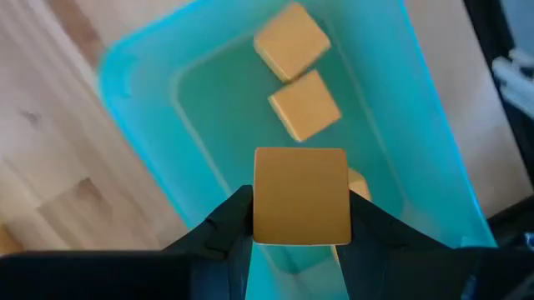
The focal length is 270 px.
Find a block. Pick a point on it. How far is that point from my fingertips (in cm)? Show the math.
Where the fingertips would meet: pixel (293, 199), depth ≈ 11.0 cm
Block: pixel (301, 217), depth ≈ 8.2 cm
Forward = object depth − fingertip depth = 8.2 − 11.0 = -2.8 cm
Right of the fingertips ≈ 0.0 cm
Down from the fingertips ≈ 0.1 cm
Total distance = √(forward² + right² + down²) = √((-2.8)² + 0.0² + 0.1²) = 2.8 cm
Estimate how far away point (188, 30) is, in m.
0.17
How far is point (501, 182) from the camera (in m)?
0.20
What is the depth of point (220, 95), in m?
0.18
